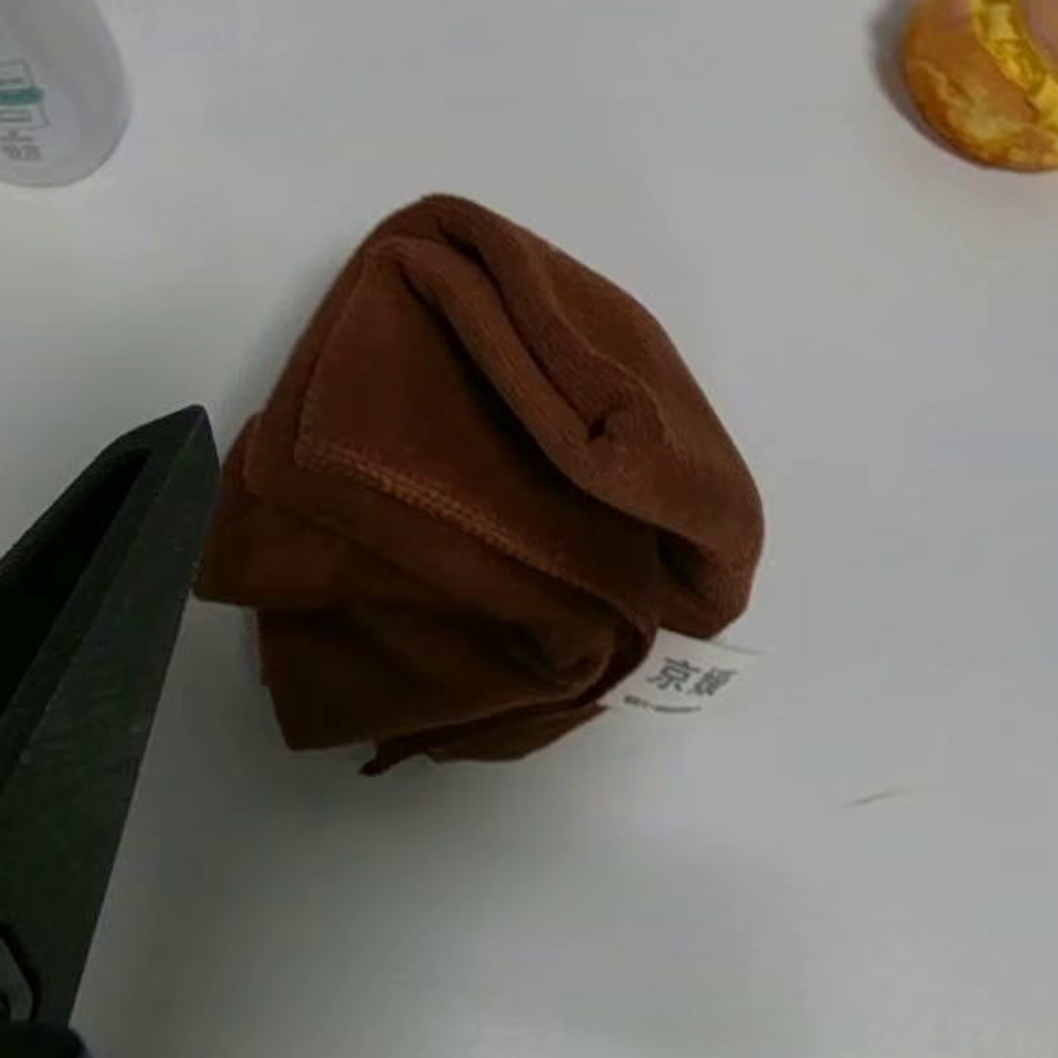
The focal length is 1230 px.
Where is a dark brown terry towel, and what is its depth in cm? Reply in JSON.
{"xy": [485, 515], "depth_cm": 24.2}
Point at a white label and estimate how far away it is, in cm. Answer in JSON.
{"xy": [687, 676], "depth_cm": 28.3}
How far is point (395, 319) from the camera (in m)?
0.24
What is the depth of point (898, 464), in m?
0.34
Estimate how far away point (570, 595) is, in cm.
25.2
